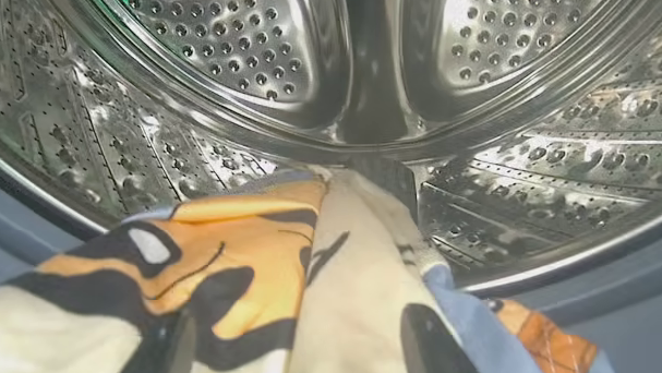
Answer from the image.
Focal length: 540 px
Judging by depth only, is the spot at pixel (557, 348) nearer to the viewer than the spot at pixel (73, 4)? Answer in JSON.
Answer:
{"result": true}
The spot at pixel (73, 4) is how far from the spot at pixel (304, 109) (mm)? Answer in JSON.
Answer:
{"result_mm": 197}
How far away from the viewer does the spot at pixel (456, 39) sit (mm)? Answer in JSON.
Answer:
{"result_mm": 431}
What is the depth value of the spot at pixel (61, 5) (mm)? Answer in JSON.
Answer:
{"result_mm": 392}
